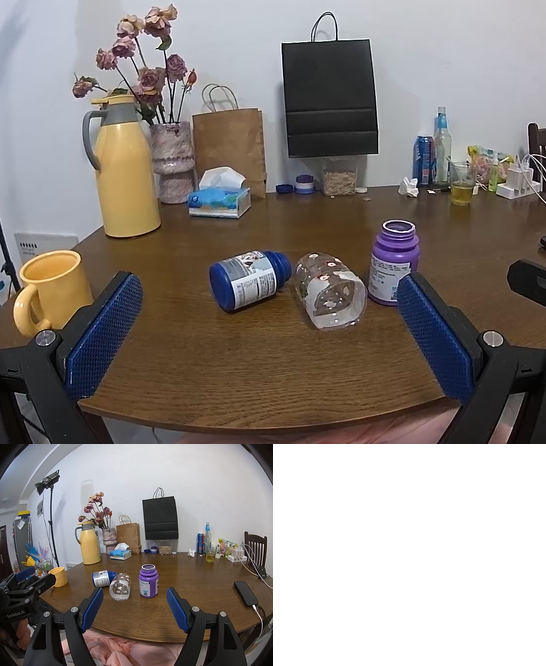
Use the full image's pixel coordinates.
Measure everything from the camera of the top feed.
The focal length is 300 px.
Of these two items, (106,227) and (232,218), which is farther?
(232,218)

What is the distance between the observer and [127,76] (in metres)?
0.82

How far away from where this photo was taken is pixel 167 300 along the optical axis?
38.9 centimetres

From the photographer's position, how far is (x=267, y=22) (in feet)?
2.53

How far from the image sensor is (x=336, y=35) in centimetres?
77.6

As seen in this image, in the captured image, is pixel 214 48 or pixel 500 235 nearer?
pixel 500 235

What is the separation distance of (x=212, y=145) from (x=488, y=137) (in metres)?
0.98

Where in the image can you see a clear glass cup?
[331, 291]

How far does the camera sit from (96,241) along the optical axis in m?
0.59

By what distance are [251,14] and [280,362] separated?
2.976ft

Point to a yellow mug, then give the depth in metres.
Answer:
(51, 291), 0.284 metres

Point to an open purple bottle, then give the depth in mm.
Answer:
(393,264), 332 mm

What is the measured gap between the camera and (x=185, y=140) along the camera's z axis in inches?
31.89

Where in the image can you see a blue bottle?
(250,279)

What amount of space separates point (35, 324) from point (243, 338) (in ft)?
0.84

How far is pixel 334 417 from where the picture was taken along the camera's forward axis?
0.694 feet

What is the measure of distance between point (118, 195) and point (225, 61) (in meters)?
0.53

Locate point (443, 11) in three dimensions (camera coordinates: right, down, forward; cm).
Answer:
(59.4, -69.5, 72.7)

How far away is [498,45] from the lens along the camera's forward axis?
0.75 m

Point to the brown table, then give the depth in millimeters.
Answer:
[270, 369], 272 millimeters

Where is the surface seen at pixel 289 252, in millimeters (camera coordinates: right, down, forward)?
(29, 53, 531)

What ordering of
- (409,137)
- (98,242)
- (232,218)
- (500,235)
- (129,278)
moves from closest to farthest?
(129,278)
(500,235)
(98,242)
(232,218)
(409,137)
